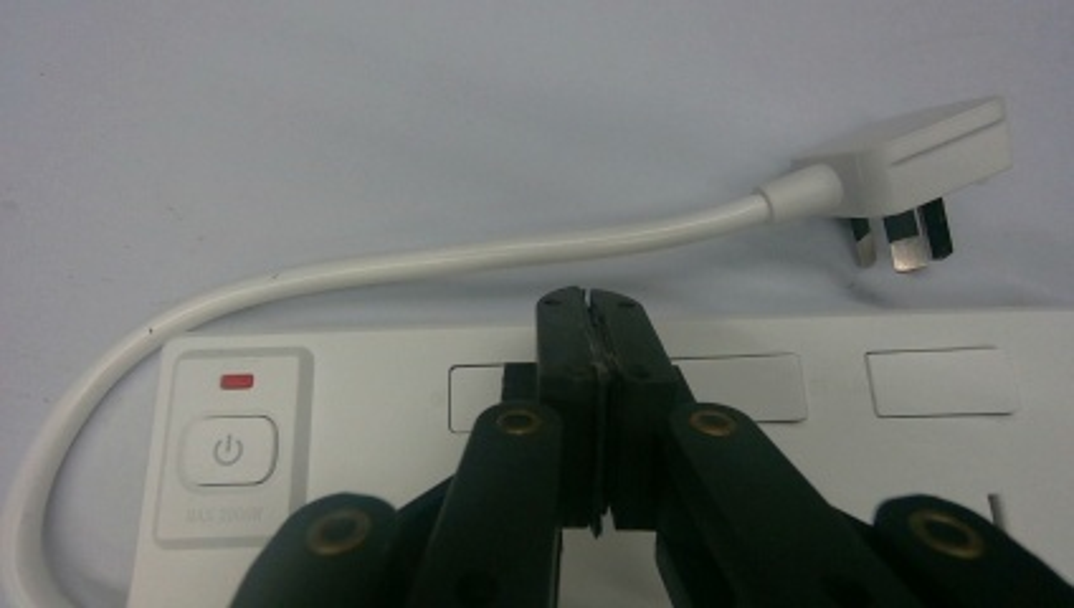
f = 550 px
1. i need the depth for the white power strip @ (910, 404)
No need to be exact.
11cm
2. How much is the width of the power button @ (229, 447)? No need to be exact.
2cm
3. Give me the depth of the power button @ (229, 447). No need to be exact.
11cm
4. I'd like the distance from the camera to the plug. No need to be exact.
12cm
